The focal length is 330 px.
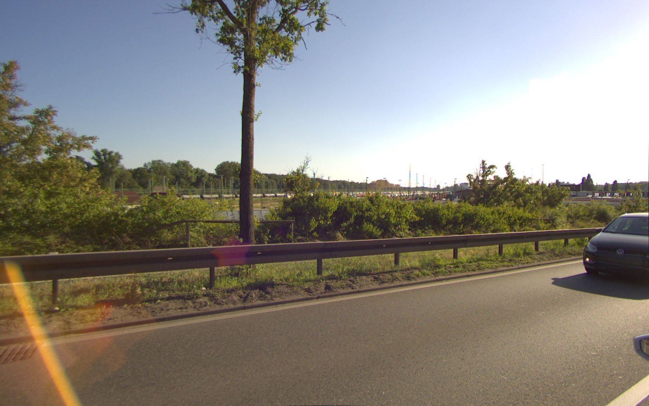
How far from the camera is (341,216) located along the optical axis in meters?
12.3

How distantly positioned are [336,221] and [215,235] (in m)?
4.28

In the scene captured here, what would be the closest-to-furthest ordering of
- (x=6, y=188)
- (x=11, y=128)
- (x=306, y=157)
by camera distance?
(x=6, y=188)
(x=11, y=128)
(x=306, y=157)

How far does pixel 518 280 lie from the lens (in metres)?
6.90

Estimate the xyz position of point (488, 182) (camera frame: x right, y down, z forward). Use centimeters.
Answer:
(993, -137, 2041)

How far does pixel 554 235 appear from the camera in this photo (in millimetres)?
10533

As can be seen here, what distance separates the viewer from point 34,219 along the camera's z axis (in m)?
8.58

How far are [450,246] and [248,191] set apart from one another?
206 inches

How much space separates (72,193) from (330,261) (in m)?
7.91

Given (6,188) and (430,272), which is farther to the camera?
(6,188)

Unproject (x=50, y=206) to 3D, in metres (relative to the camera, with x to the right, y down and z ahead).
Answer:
(-6.86, 0.02, 8.27)

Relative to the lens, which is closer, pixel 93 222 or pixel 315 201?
pixel 93 222

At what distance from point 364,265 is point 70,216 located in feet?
24.4

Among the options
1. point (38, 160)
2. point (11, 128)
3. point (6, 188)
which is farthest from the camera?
point (38, 160)

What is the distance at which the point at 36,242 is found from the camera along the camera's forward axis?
712 centimetres

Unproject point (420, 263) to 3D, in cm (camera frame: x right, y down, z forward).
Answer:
(207, 122, 735)

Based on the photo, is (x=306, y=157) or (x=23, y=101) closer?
(x=23, y=101)

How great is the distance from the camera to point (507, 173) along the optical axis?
2050cm

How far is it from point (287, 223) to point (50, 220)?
6.10 m

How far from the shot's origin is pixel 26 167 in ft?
32.2

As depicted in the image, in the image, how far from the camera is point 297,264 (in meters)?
7.11

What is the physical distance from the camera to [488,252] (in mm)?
9190

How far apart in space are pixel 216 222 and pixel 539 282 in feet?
26.9
